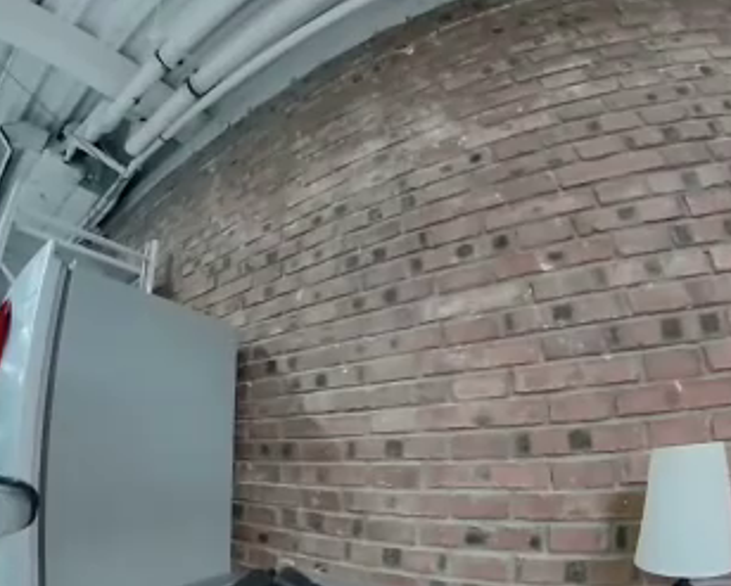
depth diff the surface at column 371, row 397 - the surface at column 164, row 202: -85 cm.
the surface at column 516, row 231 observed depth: 81 cm.
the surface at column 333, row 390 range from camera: 85 cm.
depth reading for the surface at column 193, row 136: 174 cm.
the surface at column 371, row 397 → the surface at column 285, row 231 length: 60 cm.
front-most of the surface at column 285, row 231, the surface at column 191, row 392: The surface at column 191, row 392.
